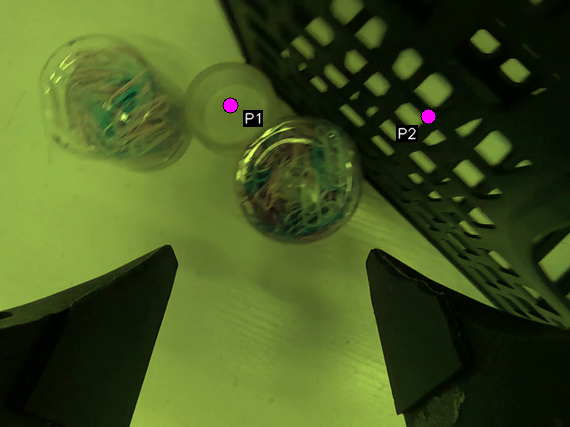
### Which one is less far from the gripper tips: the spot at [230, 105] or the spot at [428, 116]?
The nearer one: the spot at [428, 116].

